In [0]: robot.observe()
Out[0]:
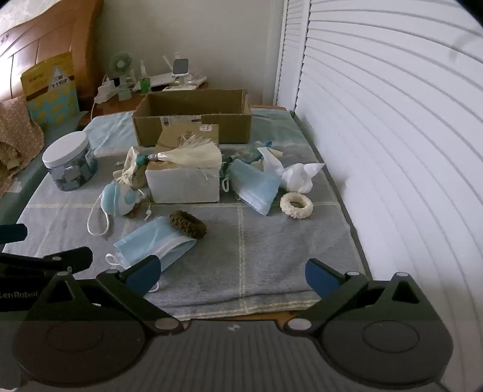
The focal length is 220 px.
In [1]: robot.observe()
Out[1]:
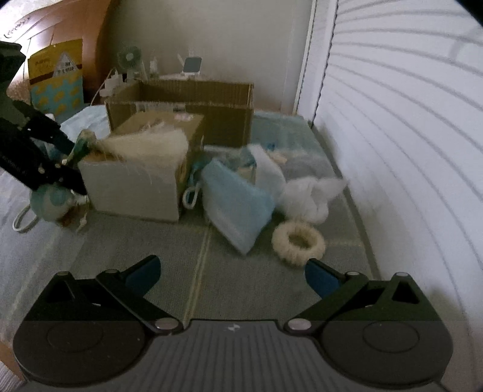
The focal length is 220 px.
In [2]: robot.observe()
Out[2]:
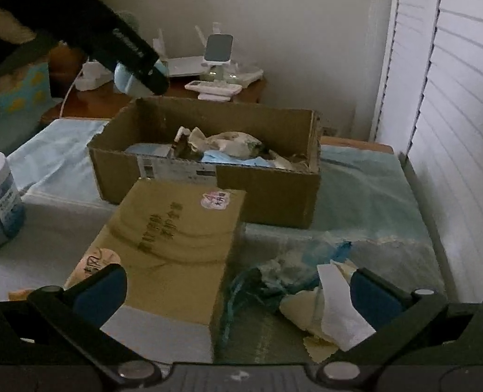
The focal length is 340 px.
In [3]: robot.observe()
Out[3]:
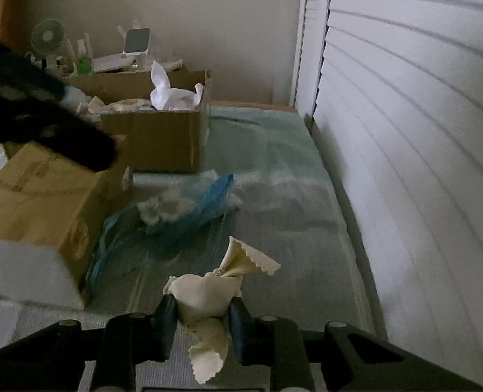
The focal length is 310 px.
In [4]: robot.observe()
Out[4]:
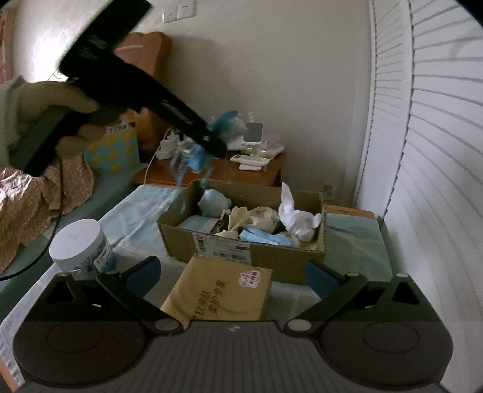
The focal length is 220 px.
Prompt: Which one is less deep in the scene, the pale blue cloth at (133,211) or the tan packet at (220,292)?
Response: The tan packet

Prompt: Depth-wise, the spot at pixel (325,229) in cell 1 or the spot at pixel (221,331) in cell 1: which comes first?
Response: The spot at pixel (221,331) in cell 1

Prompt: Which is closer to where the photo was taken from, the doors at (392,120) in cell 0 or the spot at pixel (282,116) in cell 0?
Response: The doors at (392,120) in cell 0

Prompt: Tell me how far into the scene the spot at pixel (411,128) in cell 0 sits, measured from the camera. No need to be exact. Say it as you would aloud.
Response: Seven inches

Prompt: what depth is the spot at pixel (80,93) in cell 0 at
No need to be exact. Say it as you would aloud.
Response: Twenty-nine inches

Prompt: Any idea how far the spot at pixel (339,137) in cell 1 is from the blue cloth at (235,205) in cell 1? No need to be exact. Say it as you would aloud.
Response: Ten inches

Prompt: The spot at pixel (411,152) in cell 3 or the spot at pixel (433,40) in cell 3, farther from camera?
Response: The spot at pixel (411,152) in cell 3

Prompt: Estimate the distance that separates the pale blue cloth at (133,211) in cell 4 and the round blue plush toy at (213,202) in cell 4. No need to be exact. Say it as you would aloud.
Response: Eight inches

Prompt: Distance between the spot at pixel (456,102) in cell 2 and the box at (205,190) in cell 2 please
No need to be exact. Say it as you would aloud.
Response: Eleven inches

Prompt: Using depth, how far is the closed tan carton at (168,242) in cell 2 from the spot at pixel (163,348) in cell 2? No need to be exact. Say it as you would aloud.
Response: Three inches

